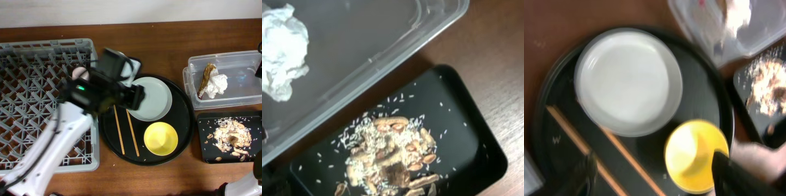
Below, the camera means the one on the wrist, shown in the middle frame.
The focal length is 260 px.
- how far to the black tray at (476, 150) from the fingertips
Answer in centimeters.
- Around 32.2 centimetres to the black tray at (476, 150).
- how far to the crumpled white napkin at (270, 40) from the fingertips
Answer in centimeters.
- Around 25.5 centimetres to the crumpled white napkin at (270, 40).
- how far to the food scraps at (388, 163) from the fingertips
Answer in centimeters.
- Around 29.1 centimetres to the food scraps at (388, 163).
